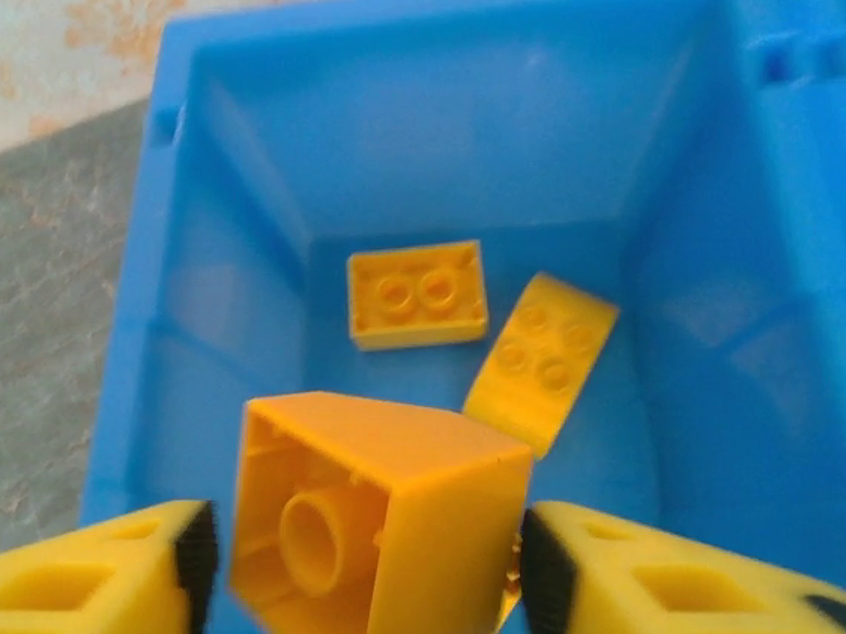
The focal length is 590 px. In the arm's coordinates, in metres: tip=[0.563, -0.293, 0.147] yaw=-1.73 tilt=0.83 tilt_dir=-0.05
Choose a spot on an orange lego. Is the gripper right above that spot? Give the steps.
Orange lego: at (416, 295)
Going straight down, the gripper lands at: (368, 529)
Error right in the picture: about 0.005 m
Error up in the picture: about 0.084 m
Picture right, in the arm's axes = (cos(yaw), sin(yaw)) = (cos(-1.73), sin(-1.73)) = (-0.159, -0.987)
Picture up, in the arm's axes = (-sin(yaw), cos(yaw)) = (0.987, -0.159)
Move = error right * picture right + error up * picture up = 0.005 * (-0.159, -0.987) + 0.084 * (0.987, -0.159) = (0.082, -0.018) m
New position = tip + move = (0.563, -0.293) + (0.082, -0.018) = (0.645, -0.311) m
Length of the move = sqrt(0.082^2 + (-0.018)^2) = 0.084 m
Lined up (within 0.02 m)? 0.084 >= 0.02, so no
